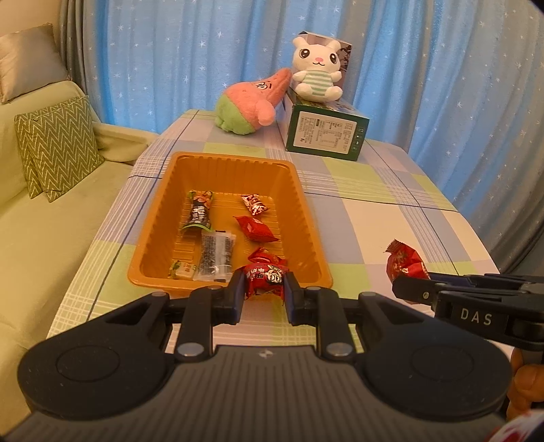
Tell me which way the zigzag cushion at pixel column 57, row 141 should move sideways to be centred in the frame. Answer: Right
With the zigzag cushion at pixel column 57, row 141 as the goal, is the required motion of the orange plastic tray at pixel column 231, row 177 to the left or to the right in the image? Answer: Left
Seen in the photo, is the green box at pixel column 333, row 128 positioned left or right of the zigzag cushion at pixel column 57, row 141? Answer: Right
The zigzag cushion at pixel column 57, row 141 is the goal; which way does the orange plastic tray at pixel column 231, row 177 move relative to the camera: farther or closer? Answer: Farther
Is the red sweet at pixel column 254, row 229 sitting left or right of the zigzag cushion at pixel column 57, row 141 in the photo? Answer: Right
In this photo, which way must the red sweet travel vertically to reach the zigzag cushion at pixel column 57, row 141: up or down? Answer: Up
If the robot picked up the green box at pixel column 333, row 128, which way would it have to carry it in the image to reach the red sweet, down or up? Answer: Down
